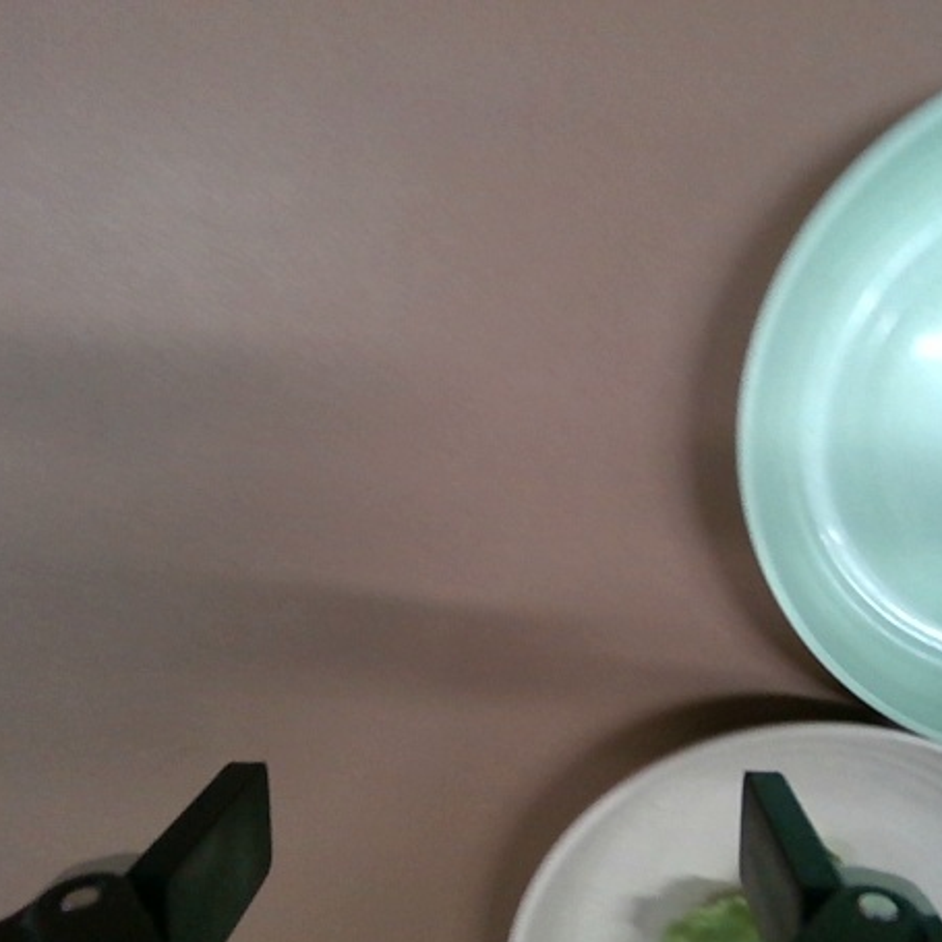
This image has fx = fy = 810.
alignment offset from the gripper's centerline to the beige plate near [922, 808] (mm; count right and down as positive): (127, 42)
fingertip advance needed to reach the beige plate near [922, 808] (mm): 87
